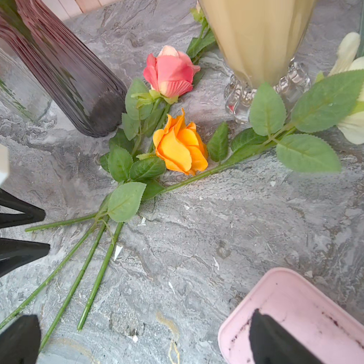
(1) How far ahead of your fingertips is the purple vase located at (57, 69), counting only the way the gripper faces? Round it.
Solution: About 28 centimetres.
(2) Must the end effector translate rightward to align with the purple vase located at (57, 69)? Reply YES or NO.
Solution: NO
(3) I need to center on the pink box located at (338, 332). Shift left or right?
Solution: Right, I think.
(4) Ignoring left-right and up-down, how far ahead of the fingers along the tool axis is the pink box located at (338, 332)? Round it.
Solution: 5 centimetres more.
